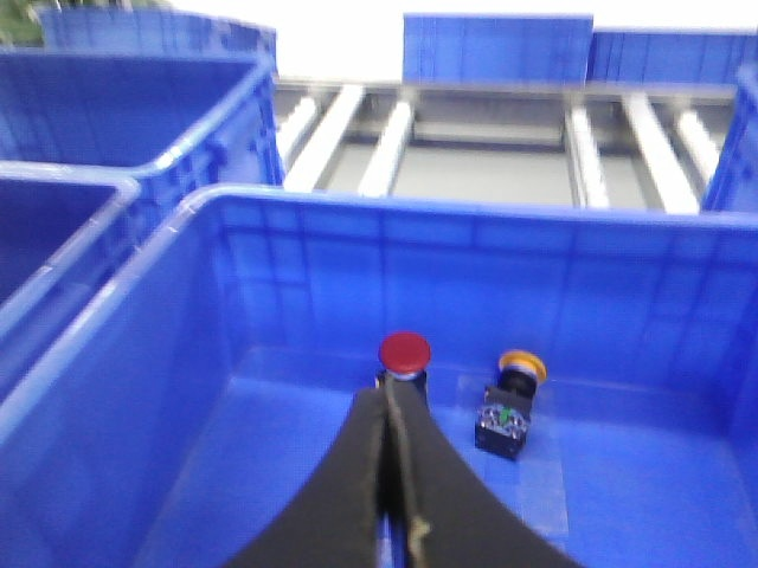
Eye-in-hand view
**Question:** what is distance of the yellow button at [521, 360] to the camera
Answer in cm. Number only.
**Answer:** 43.8

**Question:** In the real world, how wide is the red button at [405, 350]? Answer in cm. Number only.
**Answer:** 3.6

